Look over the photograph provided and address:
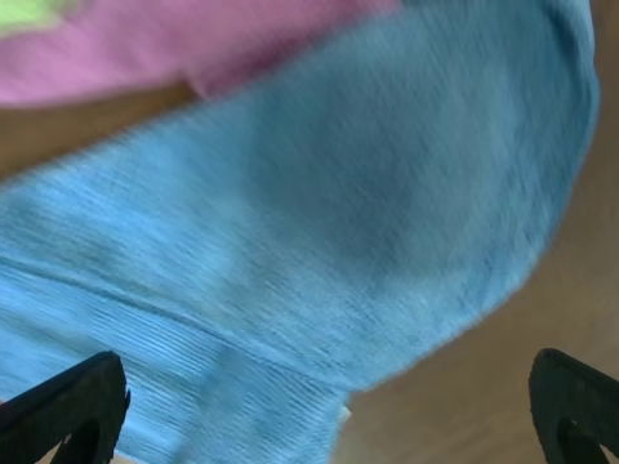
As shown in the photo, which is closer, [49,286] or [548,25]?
[548,25]

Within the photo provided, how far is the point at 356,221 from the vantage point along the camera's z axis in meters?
0.176

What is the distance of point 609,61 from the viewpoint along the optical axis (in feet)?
0.577

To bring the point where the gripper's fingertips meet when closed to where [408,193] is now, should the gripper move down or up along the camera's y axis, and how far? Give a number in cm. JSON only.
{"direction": "up", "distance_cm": 5.0}

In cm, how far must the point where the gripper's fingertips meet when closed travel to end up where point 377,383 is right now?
9.0

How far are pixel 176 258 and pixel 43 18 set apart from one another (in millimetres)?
96

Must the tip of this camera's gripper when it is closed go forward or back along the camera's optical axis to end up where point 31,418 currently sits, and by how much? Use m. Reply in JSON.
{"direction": "back", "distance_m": 0.023}

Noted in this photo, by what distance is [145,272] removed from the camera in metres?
0.179

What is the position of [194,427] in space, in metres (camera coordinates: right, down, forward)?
(-0.048, 0.082, 0.177)

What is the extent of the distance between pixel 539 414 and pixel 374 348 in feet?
0.299

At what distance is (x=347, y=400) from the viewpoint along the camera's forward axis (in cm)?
17.6

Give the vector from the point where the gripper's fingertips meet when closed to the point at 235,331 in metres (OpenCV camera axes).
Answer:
(-0.034, 0.008, 0.083)

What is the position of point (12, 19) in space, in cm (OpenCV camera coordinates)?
(-9.9, -7.1, 14.1)

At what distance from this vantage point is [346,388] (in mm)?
176

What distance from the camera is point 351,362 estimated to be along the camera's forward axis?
0.176 meters

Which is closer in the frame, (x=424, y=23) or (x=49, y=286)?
(x=424, y=23)

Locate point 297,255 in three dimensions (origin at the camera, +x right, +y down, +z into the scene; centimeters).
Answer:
(-0.5, 1.0, 17.8)

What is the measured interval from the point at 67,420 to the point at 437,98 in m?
0.154

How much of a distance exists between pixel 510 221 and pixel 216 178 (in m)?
0.126

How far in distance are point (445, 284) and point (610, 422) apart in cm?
11.2

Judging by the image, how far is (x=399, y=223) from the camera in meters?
0.176

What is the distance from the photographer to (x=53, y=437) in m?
0.077

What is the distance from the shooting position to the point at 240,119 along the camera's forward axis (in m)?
0.169

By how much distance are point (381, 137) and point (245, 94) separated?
0.185 feet
